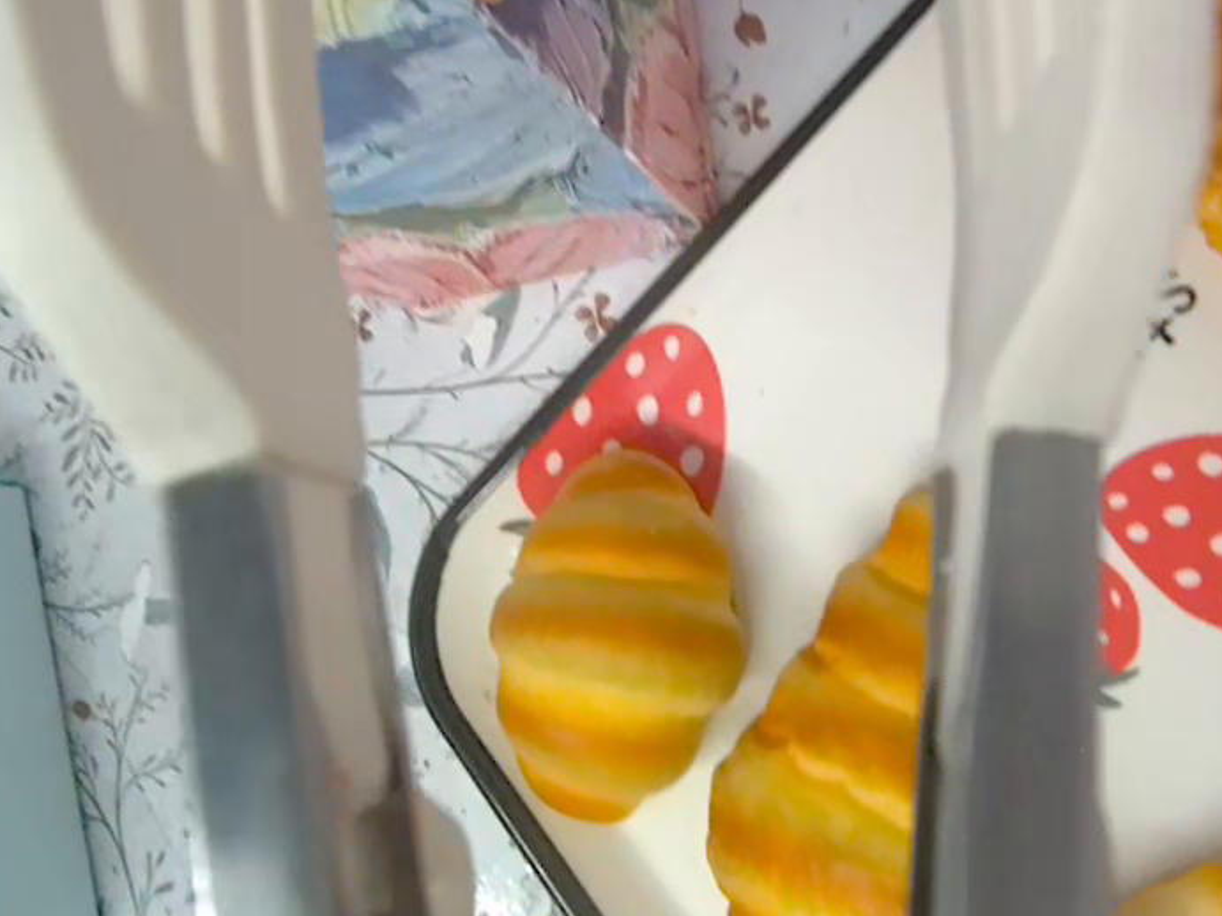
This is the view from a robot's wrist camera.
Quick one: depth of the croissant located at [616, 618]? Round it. About 30 cm
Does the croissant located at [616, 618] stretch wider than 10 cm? No
